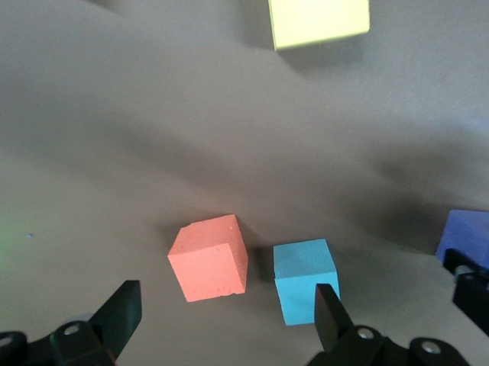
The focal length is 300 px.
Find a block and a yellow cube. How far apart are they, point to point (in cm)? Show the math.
Block: pixel (304, 264), depth ≈ 29.5 cm
Yellow cube: pixel (301, 22), depth ≈ 19.7 cm
Difference in the image plane ≈ 19.0 cm
Depth difference = 29.5 - 19.7 = 9.8 cm
Straight-line distance = √(difference in the image plane² + depth difference²) = √(19.0² + 9.8²) = 21.4 cm
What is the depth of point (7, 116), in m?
0.30
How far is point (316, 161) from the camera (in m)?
0.29
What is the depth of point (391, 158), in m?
0.29
